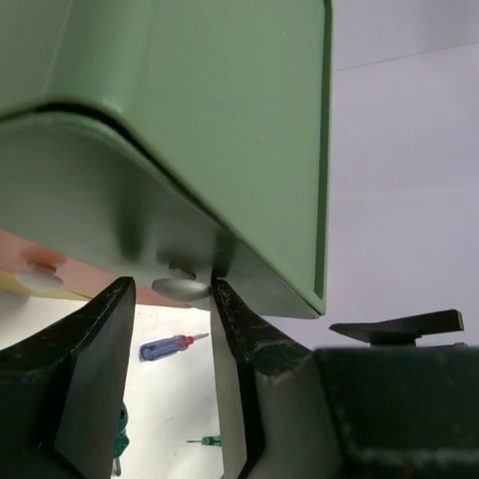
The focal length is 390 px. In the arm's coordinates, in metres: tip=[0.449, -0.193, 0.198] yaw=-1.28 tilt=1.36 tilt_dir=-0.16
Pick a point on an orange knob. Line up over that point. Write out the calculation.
Orange knob: at (38, 276)
Where the gripper would land: (171, 287)
Offset right in the picture ≈ -0.007 m
Offset up in the picture ≈ 0.006 m
Picture right, in the arm's axes = (cos(yaw), sin(yaw)) = (cos(-1.28), sin(-1.28)) = (0.287, -0.958)
Picture up, in the arm's axes = (-sin(yaw), cos(yaw)) = (0.958, 0.287)
Move = offset right · picture right + offset up · picture up = -0.007 · (0.287, -0.958) + 0.006 · (0.958, 0.287) = (0.004, 0.008) m
Target = tip + move = (0.449, -0.193) + (0.004, 0.008) = (0.453, -0.185) m
Distance to move = √(0.004² + 0.008²) = 0.009 m
Lined up already (within 0.02 m)? 0.009 < 0.02, so yes
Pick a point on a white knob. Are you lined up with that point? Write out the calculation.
White knob: at (181, 287)
Where the gripper would land: (171, 287)
Offset right in the picture ≈ -0.008 m (measured parallel to the ground, though from here the point appears right of the landing spot)
Offset up in the picture ≈ -0.001 m
Picture right, in the arm's axes = (cos(yaw), sin(yaw)) = (cos(-1.28), sin(-1.28)) = (0.287, -0.958)
Picture up, in the arm's axes = (-sin(yaw), cos(yaw)) = (0.958, 0.287)
Move = offset right · picture right + offset up · picture up = -0.008 · (0.287, -0.958) + (-0.001) · (0.958, 0.287) = (-0.003, 0.007) m
Target = tip + move = (0.449, -0.193) + (-0.003, 0.007) = (0.446, -0.186) m
Distance to move = √((-0.003)² + 0.007²) = 0.008 m
Lined up (within 0.02 m)? 0.008 < 0.02, so yes
